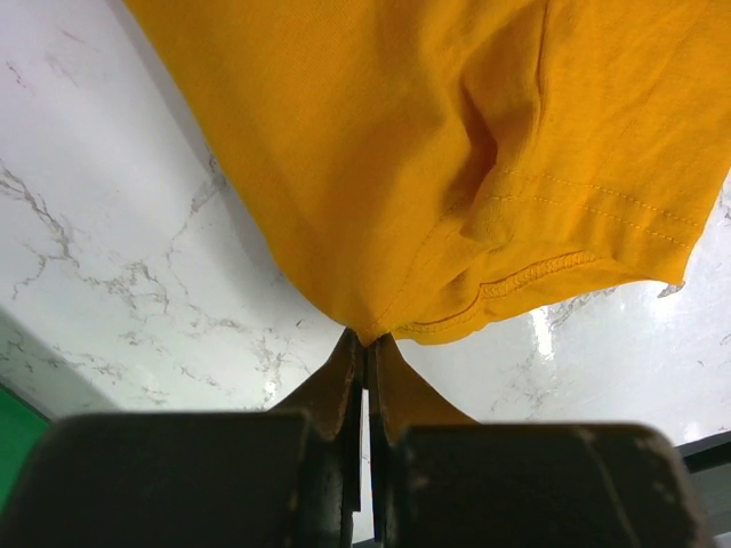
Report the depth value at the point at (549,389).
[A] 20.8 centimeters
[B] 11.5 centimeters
[A] 20.8 centimeters
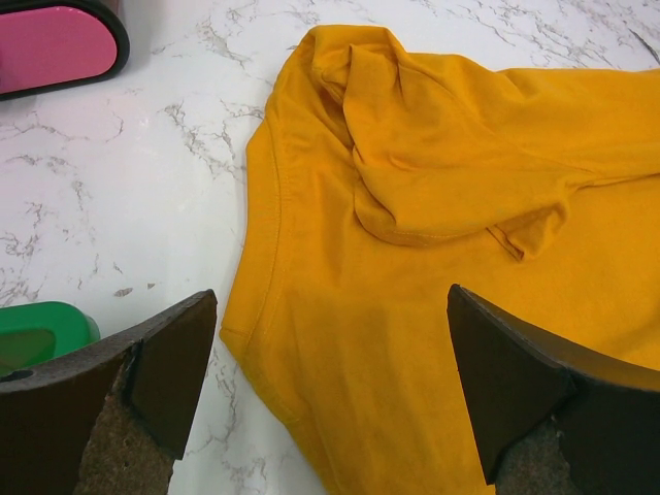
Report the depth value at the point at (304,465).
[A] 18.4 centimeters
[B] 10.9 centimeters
[A] 18.4 centimeters
